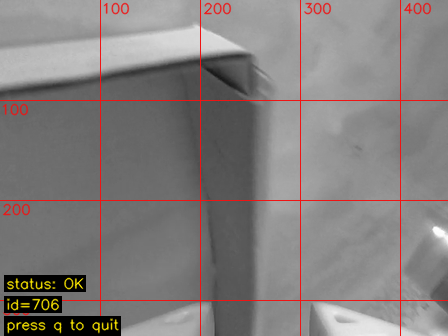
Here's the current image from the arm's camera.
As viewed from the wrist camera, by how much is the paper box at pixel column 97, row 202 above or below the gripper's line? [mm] 37 mm up.
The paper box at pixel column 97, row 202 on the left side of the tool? Yes.
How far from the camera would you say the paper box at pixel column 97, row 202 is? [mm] Roughly 78 mm.
